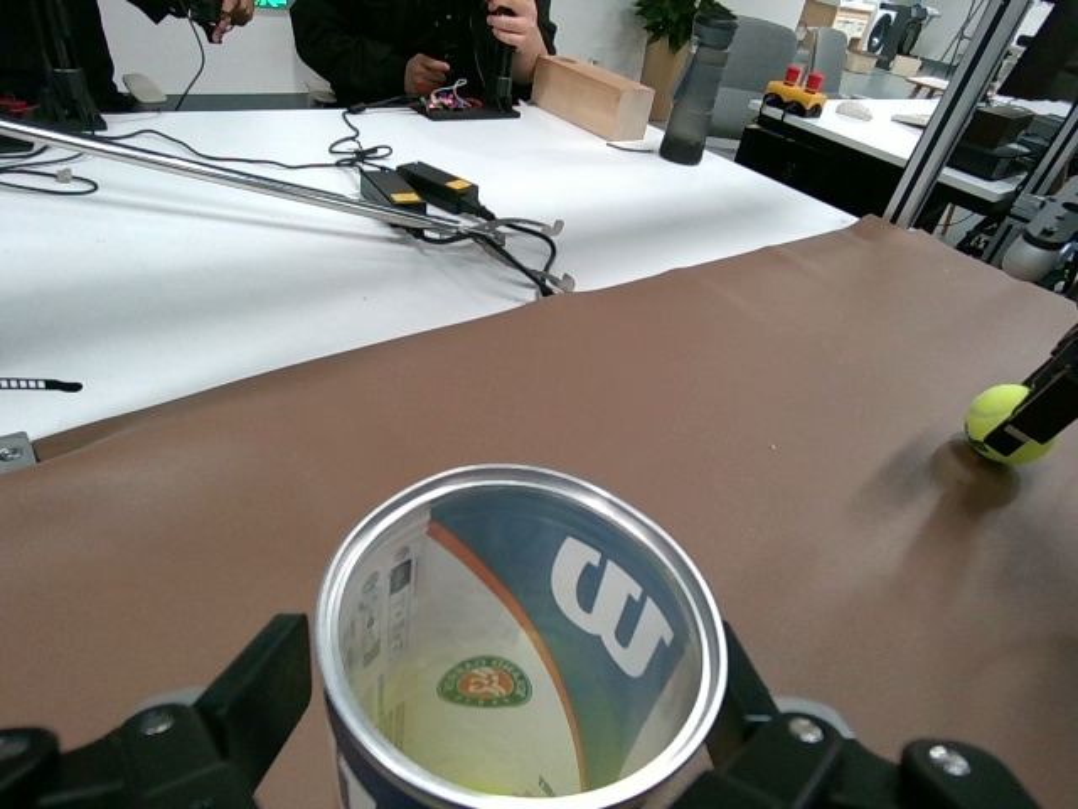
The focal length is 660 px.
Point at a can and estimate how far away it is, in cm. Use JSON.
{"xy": [521, 641], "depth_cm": 17.3}
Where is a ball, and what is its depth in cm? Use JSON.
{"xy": [994, 417], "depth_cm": 54.6}
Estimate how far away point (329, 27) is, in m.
1.171
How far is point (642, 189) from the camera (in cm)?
100.6
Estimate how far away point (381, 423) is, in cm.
46.5
